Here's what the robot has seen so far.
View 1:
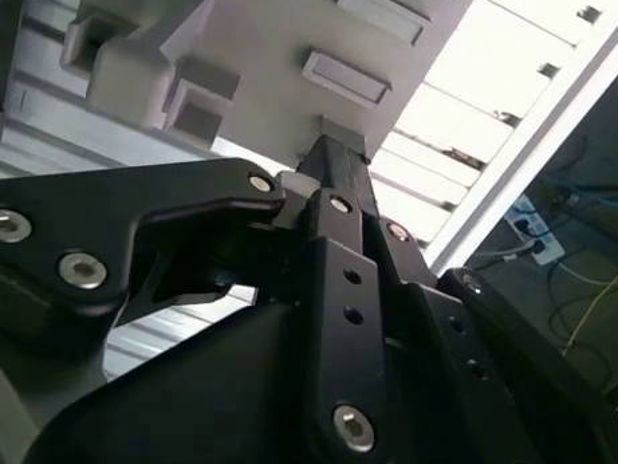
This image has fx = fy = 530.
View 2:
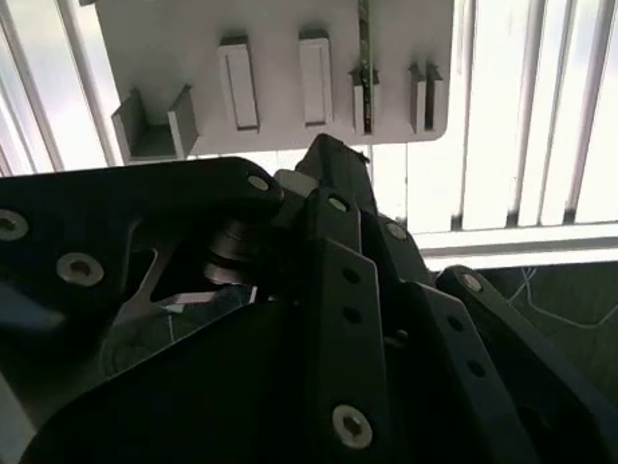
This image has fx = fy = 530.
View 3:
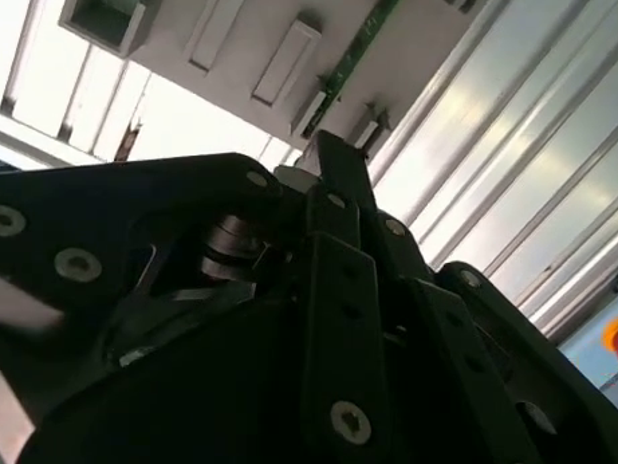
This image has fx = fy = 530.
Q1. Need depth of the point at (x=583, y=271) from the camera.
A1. 16.0 inches.

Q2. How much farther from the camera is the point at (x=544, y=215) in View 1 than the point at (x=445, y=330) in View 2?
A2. 49.0 inches.

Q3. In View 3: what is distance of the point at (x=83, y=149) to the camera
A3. 14.1 inches.

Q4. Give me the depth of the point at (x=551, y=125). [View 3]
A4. 13.4 inches.

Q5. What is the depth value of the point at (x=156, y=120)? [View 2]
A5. 13.3 inches.

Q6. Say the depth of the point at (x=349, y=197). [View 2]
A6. 5.3 inches.

